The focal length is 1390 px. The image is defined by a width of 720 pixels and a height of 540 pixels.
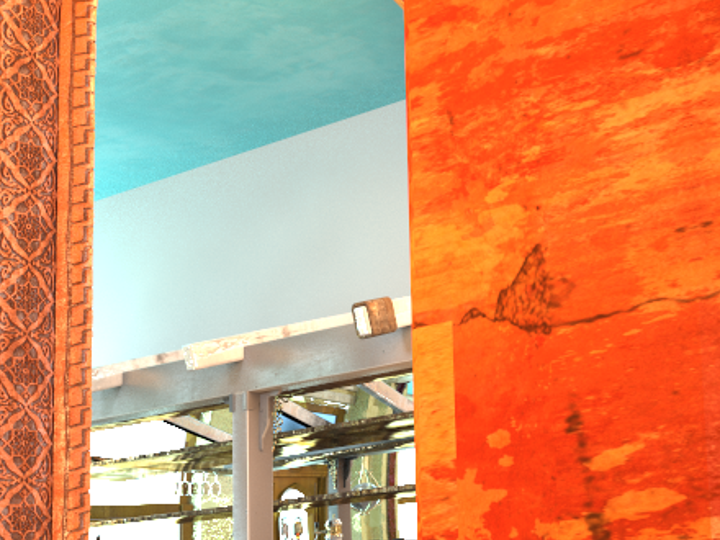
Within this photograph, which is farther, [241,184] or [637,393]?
[241,184]

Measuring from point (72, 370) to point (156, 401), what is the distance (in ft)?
14.4

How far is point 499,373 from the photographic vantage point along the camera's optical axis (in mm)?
2145

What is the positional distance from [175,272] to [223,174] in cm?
86

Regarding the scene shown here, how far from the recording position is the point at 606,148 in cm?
206

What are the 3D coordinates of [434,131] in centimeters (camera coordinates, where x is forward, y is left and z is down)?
(232, -12, -23)

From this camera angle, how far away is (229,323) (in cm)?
1063

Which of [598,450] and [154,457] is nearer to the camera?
[598,450]

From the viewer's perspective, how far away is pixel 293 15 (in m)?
8.25

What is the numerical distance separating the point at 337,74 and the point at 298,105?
2.17 feet

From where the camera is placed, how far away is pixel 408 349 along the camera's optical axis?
23.5ft

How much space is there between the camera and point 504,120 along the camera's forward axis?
2.21 metres

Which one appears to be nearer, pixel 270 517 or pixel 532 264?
pixel 532 264

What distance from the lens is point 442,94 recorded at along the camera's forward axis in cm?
232

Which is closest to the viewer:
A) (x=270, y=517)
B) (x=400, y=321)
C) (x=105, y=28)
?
(x=400, y=321)

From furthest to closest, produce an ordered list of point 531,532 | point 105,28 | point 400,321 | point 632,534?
1. point 105,28
2. point 400,321
3. point 531,532
4. point 632,534

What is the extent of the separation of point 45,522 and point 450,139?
2299 millimetres

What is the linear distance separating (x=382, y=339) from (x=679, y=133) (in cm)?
538

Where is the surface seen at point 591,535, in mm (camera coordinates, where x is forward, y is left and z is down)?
(1974, -335, 383)

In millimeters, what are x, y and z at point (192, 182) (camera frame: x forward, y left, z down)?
(11187, 1224, -652)

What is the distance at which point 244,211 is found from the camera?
10689mm

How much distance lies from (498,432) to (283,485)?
7883mm

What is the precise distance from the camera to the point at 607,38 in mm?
2083
